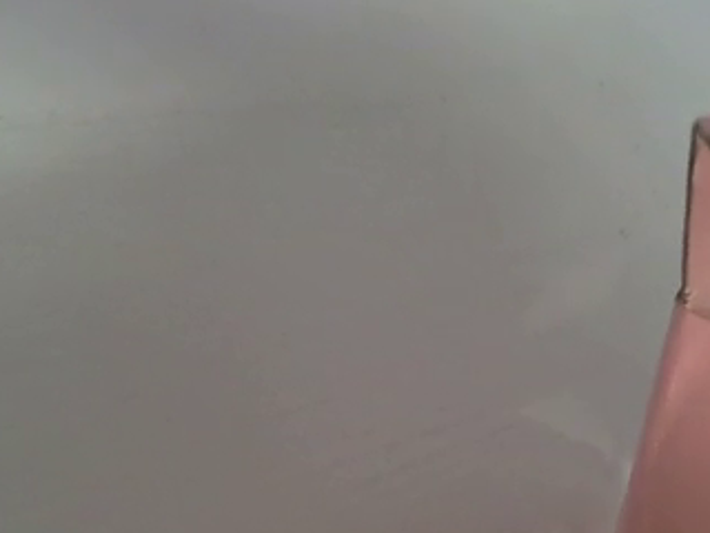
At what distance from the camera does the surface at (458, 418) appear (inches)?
9.6

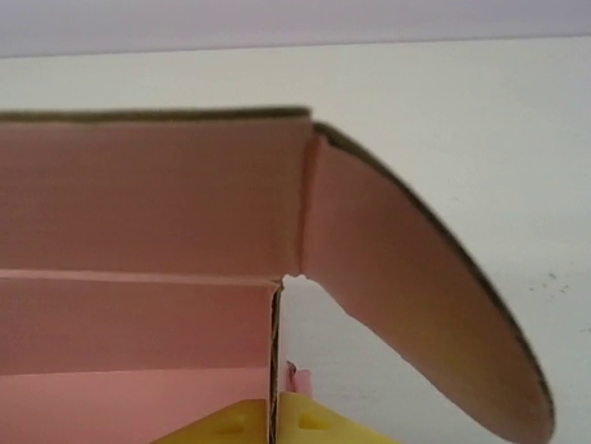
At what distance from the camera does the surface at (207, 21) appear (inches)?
17.3

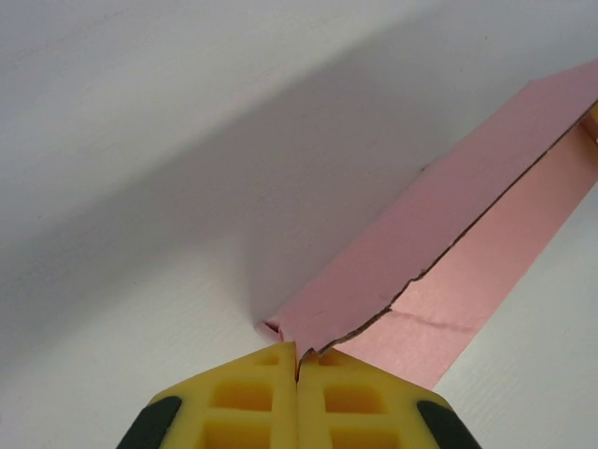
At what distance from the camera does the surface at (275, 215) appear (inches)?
8.6

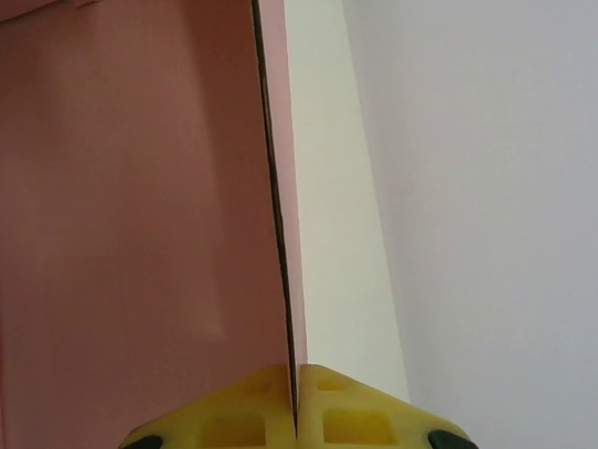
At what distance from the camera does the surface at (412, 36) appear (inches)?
16.0

